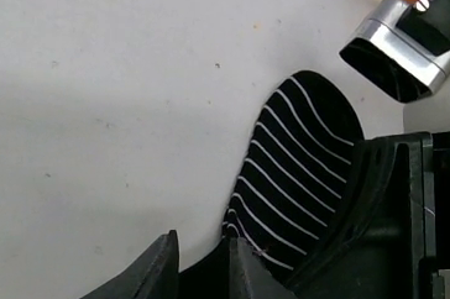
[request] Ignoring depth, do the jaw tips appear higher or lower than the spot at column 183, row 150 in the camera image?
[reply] Lower.
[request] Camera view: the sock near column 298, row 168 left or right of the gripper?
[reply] Right.
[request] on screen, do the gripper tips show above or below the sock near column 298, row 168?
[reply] Below.
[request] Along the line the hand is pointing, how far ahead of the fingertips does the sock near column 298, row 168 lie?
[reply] 3.9 in.
